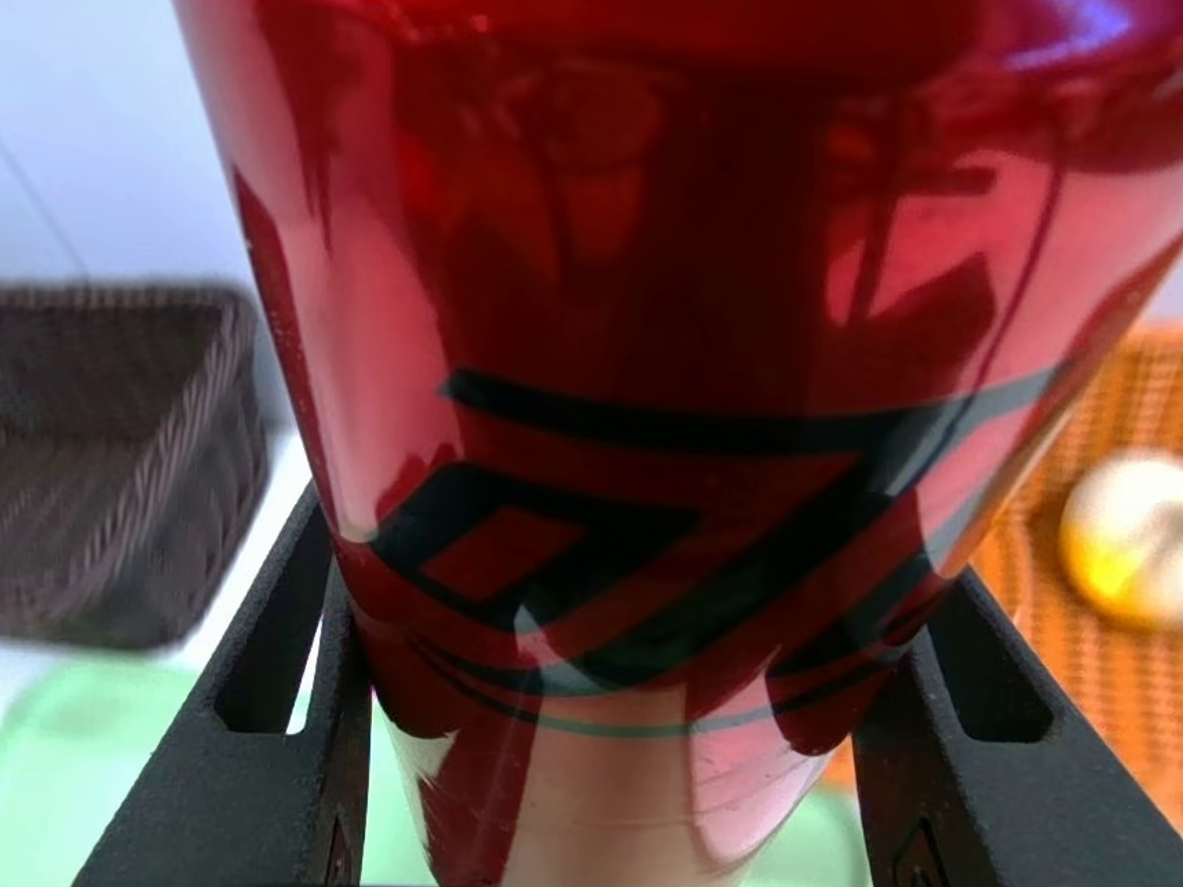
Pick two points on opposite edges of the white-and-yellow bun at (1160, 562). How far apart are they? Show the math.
Physical size ≈ 6.3 cm
Edge pixels: (1160, 453), (1160, 627)
Size in the image = 627 - 453 = 174 px
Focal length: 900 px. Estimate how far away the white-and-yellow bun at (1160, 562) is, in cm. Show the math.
Depth = focal length × physical size / size in the image = 900 × 6.3 / 174 = 32.6 cm
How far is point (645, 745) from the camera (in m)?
0.082
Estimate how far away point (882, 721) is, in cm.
9.5
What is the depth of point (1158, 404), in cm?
33.7
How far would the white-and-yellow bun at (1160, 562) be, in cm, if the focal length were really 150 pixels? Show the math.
Depth = focal length × physical size / size in the image = 150 × 6.3 / 174 = 5.4 cm
